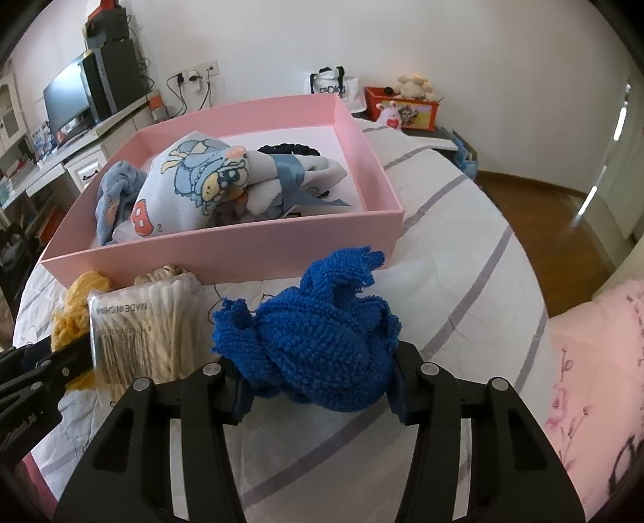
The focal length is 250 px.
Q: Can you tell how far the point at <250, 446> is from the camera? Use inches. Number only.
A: 3.7
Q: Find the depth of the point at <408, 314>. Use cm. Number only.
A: 14.0
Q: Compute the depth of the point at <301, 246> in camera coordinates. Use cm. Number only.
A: 13.5
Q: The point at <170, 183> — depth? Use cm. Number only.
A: 11.7
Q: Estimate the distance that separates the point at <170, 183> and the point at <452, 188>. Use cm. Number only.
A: 24.2
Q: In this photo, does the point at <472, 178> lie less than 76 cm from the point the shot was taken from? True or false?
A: false
